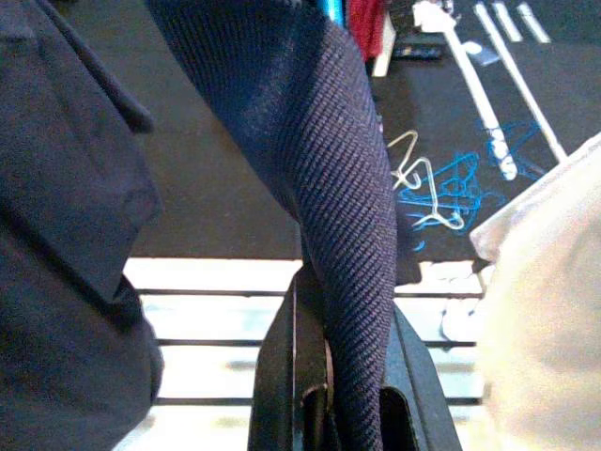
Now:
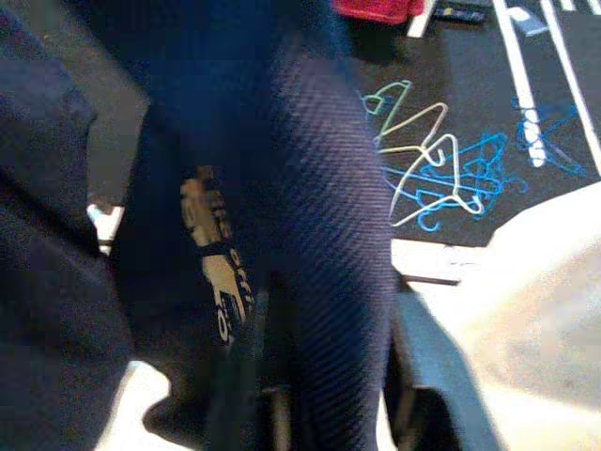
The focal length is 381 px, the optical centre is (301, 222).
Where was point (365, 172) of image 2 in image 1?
moved
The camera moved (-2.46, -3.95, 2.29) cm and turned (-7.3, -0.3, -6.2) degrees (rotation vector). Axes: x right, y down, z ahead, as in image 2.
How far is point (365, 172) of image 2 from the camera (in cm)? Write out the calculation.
Same point in image 1: it moved, so can't triangulate
Depth ≈ 6.7 cm
